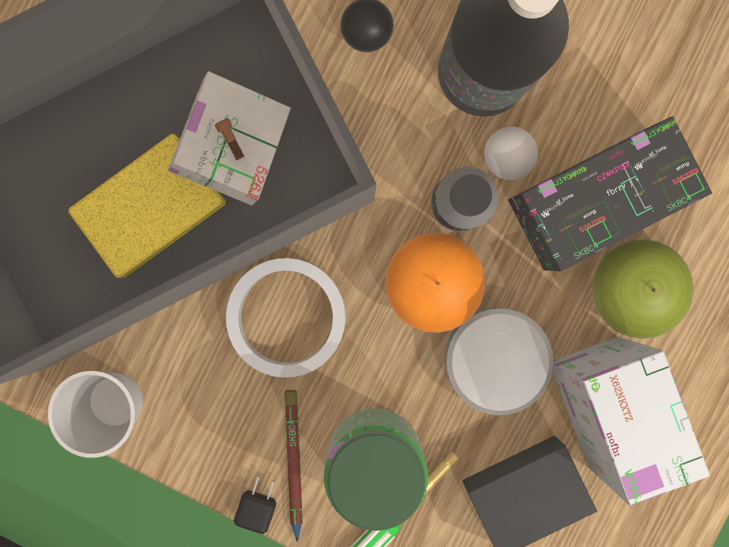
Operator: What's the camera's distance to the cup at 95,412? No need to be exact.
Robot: ~98 centimeters
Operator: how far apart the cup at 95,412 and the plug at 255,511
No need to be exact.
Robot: ~15 centimeters
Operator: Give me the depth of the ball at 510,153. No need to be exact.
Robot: ~94 centimeters
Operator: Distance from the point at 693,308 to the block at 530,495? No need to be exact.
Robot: ~21 centimeters
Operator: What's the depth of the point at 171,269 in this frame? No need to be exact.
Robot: ~98 centimeters
